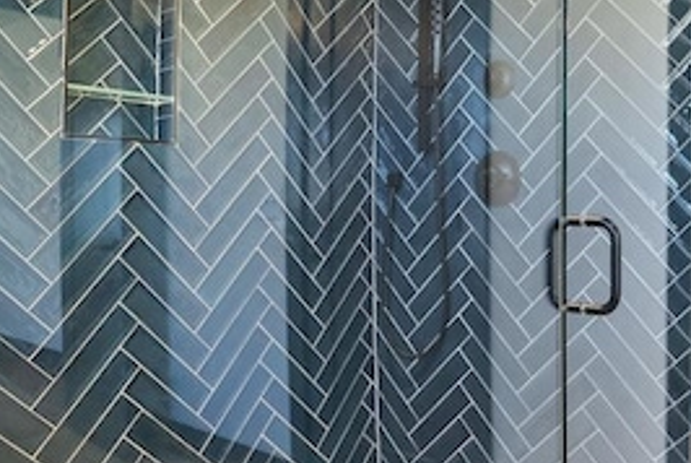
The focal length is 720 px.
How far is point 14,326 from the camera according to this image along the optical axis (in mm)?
1775

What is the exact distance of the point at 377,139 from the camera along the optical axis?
7.82ft

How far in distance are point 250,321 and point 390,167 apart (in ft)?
2.12

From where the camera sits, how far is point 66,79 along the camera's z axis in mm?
1832

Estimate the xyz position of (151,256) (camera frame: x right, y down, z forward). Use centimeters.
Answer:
(-49, 6, 200)

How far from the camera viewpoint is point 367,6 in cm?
233

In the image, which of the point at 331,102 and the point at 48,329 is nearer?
the point at 48,329

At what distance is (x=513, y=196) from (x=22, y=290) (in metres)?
1.20

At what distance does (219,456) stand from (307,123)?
1017 millimetres

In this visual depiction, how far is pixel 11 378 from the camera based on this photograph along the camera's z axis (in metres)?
1.77

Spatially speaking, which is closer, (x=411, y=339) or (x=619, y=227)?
(x=619, y=227)

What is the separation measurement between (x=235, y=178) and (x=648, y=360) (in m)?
1.27

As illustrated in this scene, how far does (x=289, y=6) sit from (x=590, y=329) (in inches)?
51.7

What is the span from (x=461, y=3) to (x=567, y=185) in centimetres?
67

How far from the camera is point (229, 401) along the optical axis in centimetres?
218

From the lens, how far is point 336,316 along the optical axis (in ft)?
7.90

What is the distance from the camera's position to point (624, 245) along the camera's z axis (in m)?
1.81

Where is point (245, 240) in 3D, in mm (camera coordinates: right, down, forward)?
(-275, 22, 2205)

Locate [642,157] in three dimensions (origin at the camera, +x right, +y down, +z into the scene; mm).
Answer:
(801, -199, 1822)

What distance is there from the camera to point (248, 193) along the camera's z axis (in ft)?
7.22

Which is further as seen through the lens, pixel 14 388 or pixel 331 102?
pixel 331 102
